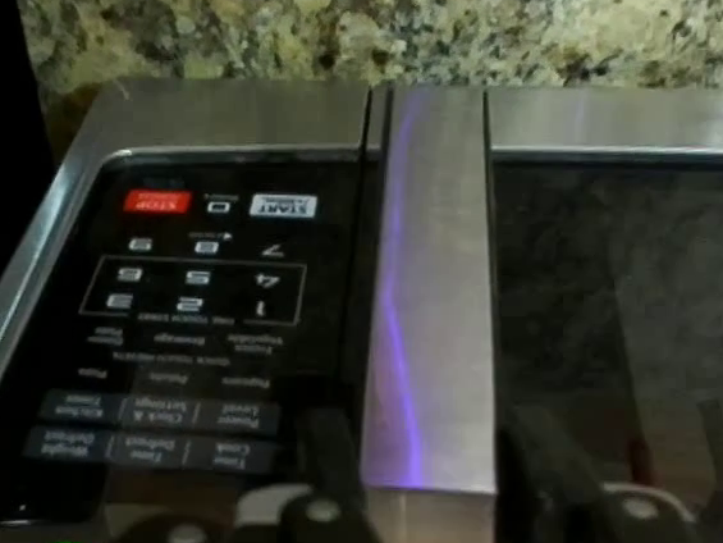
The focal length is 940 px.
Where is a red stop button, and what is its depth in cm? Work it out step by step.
Location: (145, 200)
Endpoints: (124, 201), (190, 201)
Span in the image = 190 - 124 = 66 px
Actual span ≈ 2.0 cm
Depth = focal length × actual span / span in the image = 940 × 2.0 / 66 = 28.5 cm
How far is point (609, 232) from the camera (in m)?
0.26
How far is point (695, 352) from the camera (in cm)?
23.4
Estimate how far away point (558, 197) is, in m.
0.28
